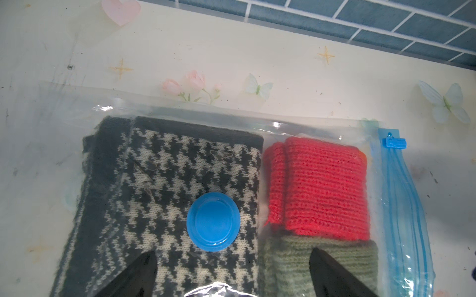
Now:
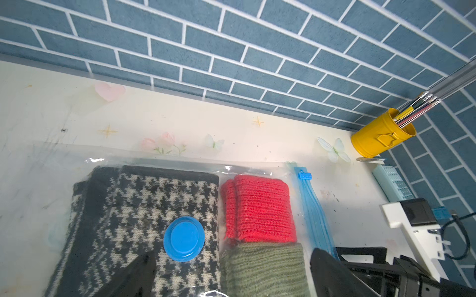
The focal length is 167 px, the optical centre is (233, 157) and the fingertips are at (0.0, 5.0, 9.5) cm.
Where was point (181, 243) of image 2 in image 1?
[209, 226]
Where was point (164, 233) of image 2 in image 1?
[187, 211]
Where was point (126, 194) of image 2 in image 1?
[140, 156]
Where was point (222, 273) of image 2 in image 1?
[260, 268]
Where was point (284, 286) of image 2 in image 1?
out of view
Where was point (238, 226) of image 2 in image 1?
[286, 210]
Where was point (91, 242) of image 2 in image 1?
[102, 214]
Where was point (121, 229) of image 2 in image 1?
[135, 202]
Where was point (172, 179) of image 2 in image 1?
[199, 139]
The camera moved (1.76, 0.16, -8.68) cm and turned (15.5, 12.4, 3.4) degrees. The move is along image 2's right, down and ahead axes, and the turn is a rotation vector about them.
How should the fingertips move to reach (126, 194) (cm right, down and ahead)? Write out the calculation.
In image 1: (140, 156)
Lens distortion: small
With the camera's turn undone = (140, 156) rotated by (-15.5, -12.4, -3.4) degrees = (81, 214)
Disparity in x = 81 − 126 = -45 px
Pixels from centre = 81 − 233 = -152 px
Depth = (focal length × move right − pixels from centre × move ahead) / disparity = (167 × 1.76 − (-152) × (-8.68)) / (-45) = (293.92 − 1319.36) / (-45) = -1025.44 / (-45) = 22.8 cm
Right of the camera ≈ -14.5 cm
Down from the camera ≈ 4.7 cm
From the fingertips = (right, down, depth) − fingertips = (-14.5, 4.7, 22.8) − (0.0, 5.0, 9.5) = (-14.5, -0.3, 13.3) cm
Is that point where the fingertips would close? no
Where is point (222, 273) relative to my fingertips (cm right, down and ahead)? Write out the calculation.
In image 1: (260, 268)
Lens distortion: small
With the camera's turn undone = (260, 268) rotated by (-15.5, -12.4, -3.4) degrees = (235, 345)
Disparity in y = 345 − 273 = 72 px
Pixels from centre = 345 − 157 = 188 px
Depth = (focal length × move down − pixels from centre × move ahead) / disparity = (167 × 0.16 − 188 × (-8.68)) / 72 = (26.72 − (-1631.84)) / 72 = 1658.56 / 72 = 23.0 cm
Right of the camera ≈ -1.5 cm
Down from the camera ≈ 14.9 cm
From the fingertips = (right, down, depth) − fingertips = (-1.5, 14.9, 23.0) − (0.0, 5.0, 9.5) = (-1.5, 9.9, 13.5) cm
Is that point where the fingertips would close? no
